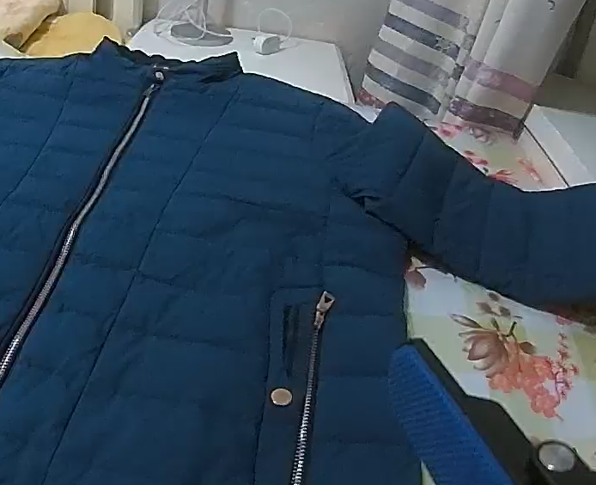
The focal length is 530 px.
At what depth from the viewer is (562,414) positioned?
38.1 cm

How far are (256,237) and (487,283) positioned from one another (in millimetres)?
224

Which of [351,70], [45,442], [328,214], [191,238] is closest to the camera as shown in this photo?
[45,442]

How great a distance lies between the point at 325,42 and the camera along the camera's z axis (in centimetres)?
137.1

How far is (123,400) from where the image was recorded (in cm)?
28.9

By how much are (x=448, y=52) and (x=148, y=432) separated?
3.254ft

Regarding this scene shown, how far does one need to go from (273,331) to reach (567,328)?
0.977ft

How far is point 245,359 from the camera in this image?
33.8 centimetres

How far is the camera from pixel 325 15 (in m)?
1.340

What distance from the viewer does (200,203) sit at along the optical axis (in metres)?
0.448

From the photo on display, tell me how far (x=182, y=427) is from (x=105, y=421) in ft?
0.145

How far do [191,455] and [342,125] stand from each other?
1.416 feet

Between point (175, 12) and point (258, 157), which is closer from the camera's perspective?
point (258, 157)

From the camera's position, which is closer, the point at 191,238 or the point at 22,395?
the point at 22,395

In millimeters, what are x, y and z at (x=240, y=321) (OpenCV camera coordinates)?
(-39, 54, 363)

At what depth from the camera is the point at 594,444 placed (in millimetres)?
364

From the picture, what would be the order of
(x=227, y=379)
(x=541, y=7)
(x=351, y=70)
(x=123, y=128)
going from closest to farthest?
(x=227, y=379)
(x=123, y=128)
(x=541, y=7)
(x=351, y=70)

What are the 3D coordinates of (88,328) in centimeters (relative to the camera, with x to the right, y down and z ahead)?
(-13.3, 5.8, 32.3)

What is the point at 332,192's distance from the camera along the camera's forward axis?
49.9 centimetres

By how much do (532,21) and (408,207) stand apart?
363mm

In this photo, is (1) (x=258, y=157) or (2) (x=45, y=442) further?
(1) (x=258, y=157)

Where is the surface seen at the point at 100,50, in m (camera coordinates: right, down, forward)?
(-0.263, -0.263, 0.654)

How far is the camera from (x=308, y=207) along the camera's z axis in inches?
18.62
